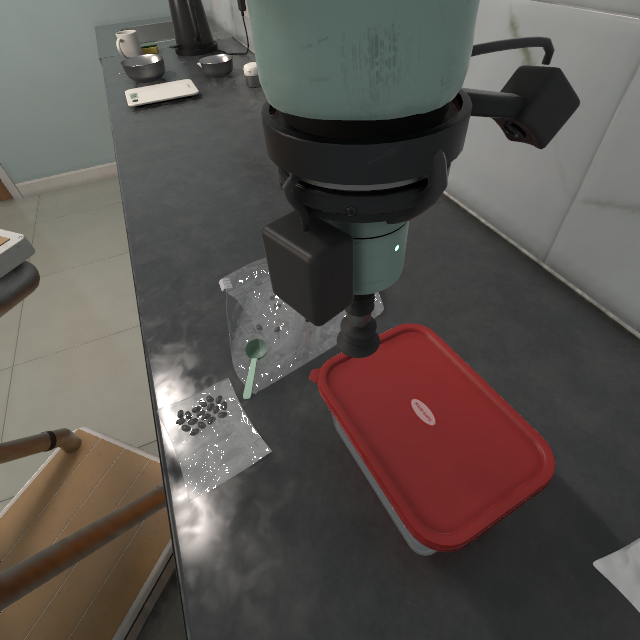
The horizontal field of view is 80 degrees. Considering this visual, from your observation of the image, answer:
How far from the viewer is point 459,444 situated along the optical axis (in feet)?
1.02

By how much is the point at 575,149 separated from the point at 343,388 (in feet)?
1.42

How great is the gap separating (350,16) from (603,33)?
1.674 feet

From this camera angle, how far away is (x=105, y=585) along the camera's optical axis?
93.1cm

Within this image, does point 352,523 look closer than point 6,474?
Yes

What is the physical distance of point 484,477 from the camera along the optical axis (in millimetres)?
293

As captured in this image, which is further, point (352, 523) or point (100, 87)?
point (100, 87)

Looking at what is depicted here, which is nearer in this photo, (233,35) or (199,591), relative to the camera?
(199,591)

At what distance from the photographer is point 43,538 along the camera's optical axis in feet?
3.31

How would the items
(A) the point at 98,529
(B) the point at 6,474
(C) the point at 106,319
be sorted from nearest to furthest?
1. (A) the point at 98,529
2. (B) the point at 6,474
3. (C) the point at 106,319

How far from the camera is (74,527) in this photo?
102.5 centimetres

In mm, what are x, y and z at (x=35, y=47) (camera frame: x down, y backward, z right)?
(-1533, -2143, -1601)

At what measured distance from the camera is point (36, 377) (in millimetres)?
1552

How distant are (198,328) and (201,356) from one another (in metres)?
0.05

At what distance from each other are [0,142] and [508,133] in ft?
10.39

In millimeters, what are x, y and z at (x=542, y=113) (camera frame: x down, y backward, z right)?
(-86, -159, 93)

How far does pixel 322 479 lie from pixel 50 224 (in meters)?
2.68

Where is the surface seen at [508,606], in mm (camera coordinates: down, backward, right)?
(234, -312, 154)

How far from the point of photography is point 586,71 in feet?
1.45

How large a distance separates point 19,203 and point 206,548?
307.4cm

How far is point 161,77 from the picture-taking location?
55.36 inches

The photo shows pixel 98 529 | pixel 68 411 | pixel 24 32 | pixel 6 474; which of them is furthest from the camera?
pixel 24 32

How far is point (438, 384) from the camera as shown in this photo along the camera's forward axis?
1.151 feet
